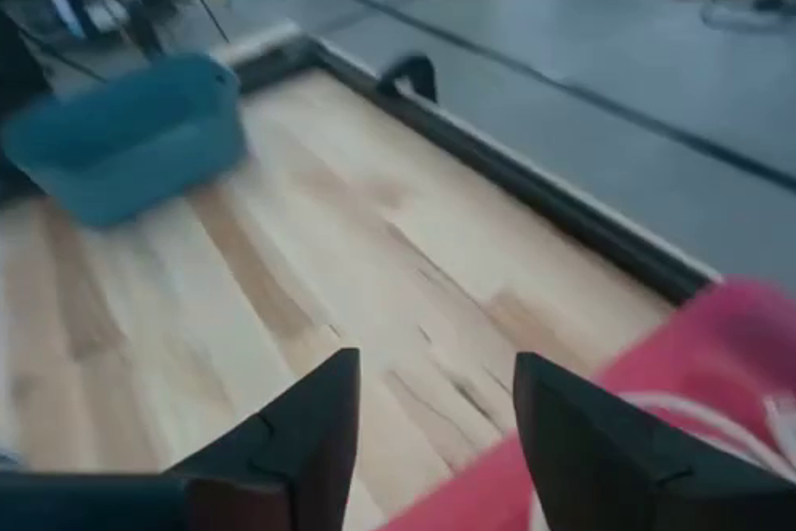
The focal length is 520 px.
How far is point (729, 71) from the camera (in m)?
2.191
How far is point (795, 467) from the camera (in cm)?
23.6
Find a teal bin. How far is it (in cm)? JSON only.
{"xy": [117, 146], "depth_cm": 55.5}
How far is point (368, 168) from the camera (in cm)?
49.0
